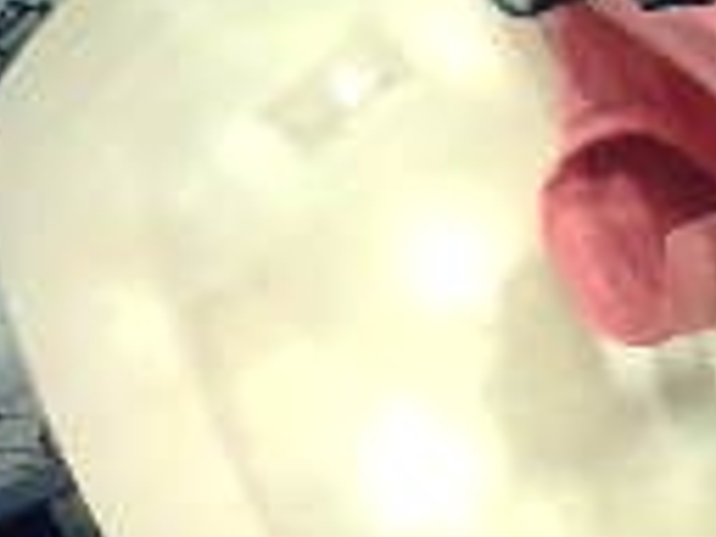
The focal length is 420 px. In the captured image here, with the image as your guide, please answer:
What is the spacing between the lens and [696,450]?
157 millimetres

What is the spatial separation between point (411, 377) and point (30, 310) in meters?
0.331

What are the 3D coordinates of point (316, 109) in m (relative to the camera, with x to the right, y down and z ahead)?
(-0.022, -0.090, 0.247)

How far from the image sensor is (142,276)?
27.5 centimetres

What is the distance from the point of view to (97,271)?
0.961ft

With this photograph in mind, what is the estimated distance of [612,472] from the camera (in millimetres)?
168

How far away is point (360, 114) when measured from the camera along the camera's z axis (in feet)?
0.781

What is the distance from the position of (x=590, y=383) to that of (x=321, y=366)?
0.137 meters

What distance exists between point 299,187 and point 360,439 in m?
0.141

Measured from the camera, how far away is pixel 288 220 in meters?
0.243

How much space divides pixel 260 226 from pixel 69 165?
0.198 meters

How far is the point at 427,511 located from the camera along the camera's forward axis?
194 millimetres

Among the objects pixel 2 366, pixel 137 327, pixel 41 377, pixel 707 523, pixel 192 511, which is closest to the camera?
pixel 707 523

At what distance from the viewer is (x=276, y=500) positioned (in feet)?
0.732

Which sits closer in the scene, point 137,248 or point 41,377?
point 137,248

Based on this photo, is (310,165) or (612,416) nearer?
(612,416)

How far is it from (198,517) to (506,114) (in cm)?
30.4

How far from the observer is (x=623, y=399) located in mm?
174

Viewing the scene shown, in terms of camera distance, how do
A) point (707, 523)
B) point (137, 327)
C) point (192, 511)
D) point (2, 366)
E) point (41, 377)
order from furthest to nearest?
point (2, 366) → point (41, 377) → point (137, 327) → point (192, 511) → point (707, 523)

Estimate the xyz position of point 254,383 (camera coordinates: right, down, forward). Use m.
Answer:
(-0.061, 0.063, 0.237)

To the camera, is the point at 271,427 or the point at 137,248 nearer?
the point at 271,427

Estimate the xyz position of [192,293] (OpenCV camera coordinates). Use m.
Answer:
(-0.100, 0.010, 0.259)

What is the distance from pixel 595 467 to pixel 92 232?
358 mm
